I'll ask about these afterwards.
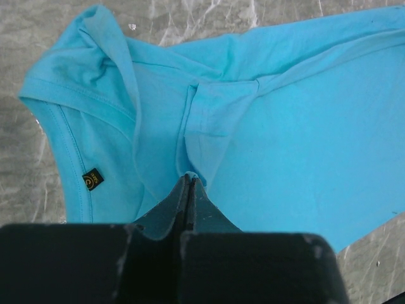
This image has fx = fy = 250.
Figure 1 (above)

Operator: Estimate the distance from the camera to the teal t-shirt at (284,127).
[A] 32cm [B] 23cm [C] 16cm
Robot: [A] 32cm
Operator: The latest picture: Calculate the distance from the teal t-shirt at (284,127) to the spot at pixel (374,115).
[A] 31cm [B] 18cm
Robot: [B] 18cm
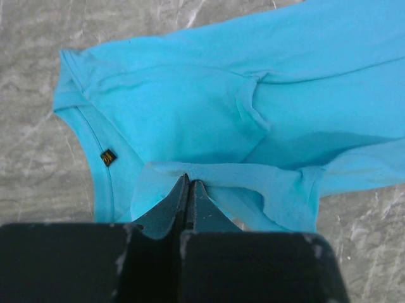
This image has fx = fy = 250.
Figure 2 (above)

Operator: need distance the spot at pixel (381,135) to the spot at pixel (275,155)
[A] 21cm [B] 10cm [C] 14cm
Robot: [C] 14cm
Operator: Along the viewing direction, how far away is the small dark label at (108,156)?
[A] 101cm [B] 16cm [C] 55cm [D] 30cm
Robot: [D] 30cm
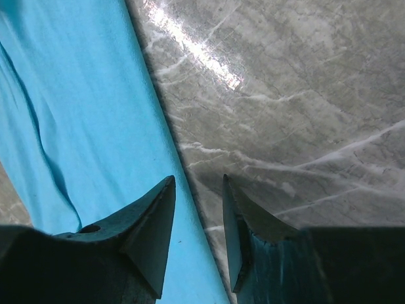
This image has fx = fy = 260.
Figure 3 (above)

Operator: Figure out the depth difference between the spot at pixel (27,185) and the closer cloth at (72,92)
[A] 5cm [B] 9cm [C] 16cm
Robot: [B] 9cm
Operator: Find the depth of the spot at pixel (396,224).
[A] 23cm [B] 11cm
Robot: [B] 11cm
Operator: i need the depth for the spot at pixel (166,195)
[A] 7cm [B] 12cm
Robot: [B] 12cm
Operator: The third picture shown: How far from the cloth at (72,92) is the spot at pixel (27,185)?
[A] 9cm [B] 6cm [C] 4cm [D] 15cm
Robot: [D] 15cm
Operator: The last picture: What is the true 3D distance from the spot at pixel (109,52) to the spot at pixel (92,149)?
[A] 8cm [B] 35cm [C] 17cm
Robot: [A] 8cm
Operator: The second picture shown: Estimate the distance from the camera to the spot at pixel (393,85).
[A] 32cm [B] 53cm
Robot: [A] 32cm
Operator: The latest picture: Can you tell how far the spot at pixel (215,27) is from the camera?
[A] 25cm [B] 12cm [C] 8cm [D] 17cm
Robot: [B] 12cm
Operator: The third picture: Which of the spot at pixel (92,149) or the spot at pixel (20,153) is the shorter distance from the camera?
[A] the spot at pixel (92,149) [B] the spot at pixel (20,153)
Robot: [A] the spot at pixel (92,149)
